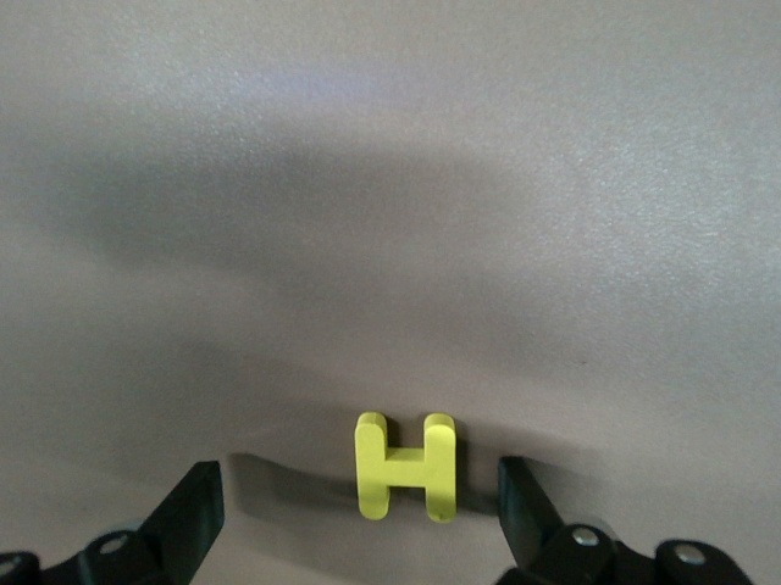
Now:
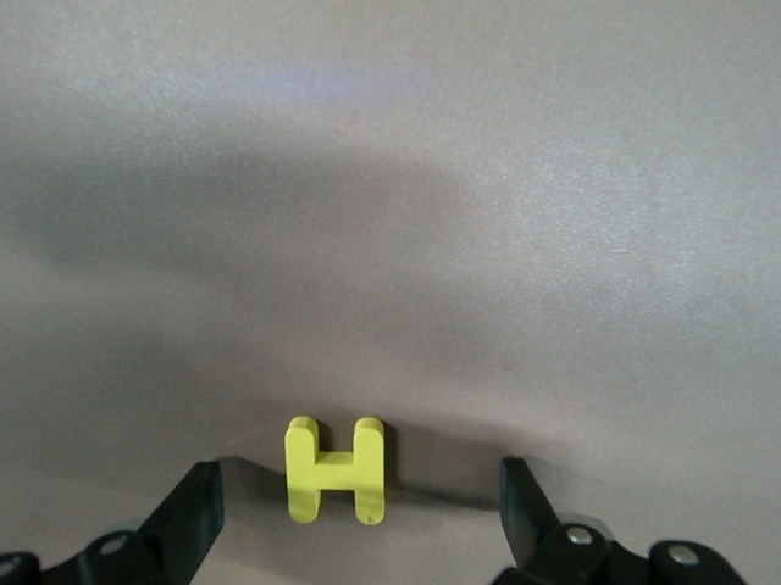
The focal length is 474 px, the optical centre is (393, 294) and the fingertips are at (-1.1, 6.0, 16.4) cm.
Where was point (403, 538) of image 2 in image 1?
[474, 536]
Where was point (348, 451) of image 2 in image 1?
[418, 447]
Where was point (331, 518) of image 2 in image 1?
[401, 515]
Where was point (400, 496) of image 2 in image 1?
[472, 494]
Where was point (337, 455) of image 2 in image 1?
[407, 451]
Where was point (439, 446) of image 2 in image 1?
[512, 444]
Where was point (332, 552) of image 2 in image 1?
[401, 549]
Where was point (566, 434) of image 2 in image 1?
[649, 432]
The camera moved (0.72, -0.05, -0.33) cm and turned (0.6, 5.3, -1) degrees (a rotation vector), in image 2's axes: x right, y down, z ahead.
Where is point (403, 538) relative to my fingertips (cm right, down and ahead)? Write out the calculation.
In image 1: (474, 536)
Lens distortion: small
Corrected for the turn = (474, 536) rotated by (-0.6, -5.3, 1) degrees = (426, 541)
Shift in x = 426 − 403 = 23 px
Pixels from centre = 426 − 393 = 33 px
Depth = (focal length × move right − pixels from centre × move ahead) ÷ shift = (474 × 0.72 − 33 × (-0.33)) ÷ 23 = (341.28 − (-10.89)) ÷ 23 = 352.17 ÷ 23 = 15.3 cm
Right of the camera = (x − centre x) × depth ÷ focal length = (403 − 393) × 15.3 ÷ 474 = 0.3 cm
Down from the camera = (y − centre y) × depth ÷ focal length = (538 − 294) × 15.3 ÷ 474 = 7.9 cm
Offset = (right, down, depth) − fingertips = (0.3, 7.9, 15.3) − (-1.1, 6.0, 16.4) = (1.4, 1.9, -1.1) cm
Between the fingers? no
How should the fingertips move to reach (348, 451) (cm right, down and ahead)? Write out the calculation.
In image 1: (418, 447)
Lens distortion: small
Corrected for the turn = (418, 447) rotated by (-0.6, -5.3, 1) degrees = (371, 452)
Shift in x = 371 − 348 = 23 px
Pixels from centre = 371 − 393 = -22 px
Depth = (focal length × move right − pixels from centre × move ahead) ÷ shift = (474 × 0.72 − (-22) × (-0.33)) ÷ 23 = (341.28 − 7.26) ÷ 23 = 334.02 ÷ 23 = 14.5 cm
Right of the camera = (x − centre x) × depth ÷ focal length = (348 − 393) × 14.5 ÷ 474 = -1.4 cm
Down from the camera = (y − centre y) × depth ÷ focal length = (451 − 294) × 14.5 ÷ 474 = 4.8 cm
Offset = (right, down, depth) − fingertips = (-1.4, 4.8, 14.5) − (-1.1, 6.0, 16.4) = (-0.3, -1.2, -1.9) cm
Between the fingers? maybe
